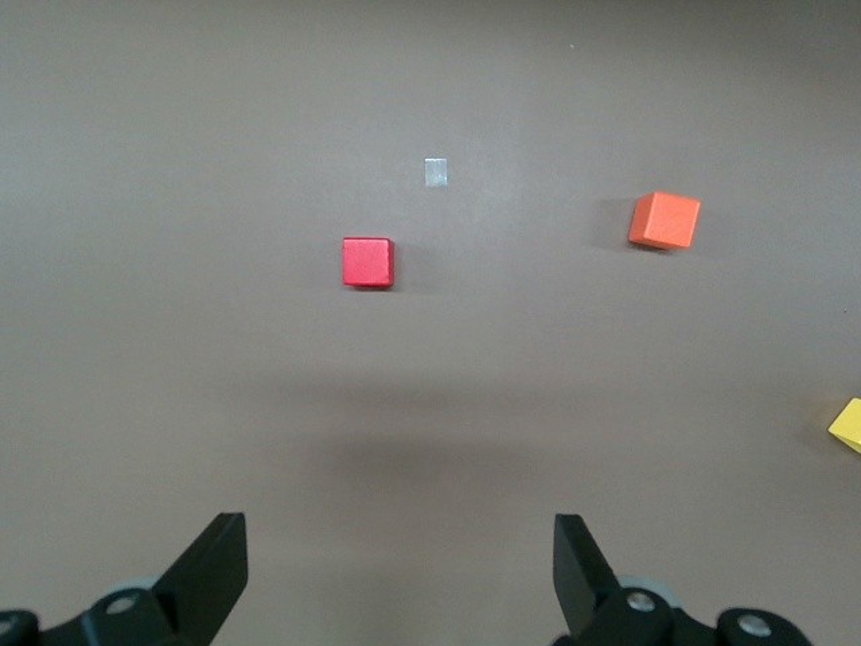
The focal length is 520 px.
1. For a 4.4 centimetres opening, is the orange block at (665,216) narrow enough?
No.
2. For a 3 centimetres opening, is the red block at (369,256) narrow enough?
No.
3. Say the depth of the orange block at (665,216). I need it in cm. A rough figure will do.
Estimated at 52 centimetres.
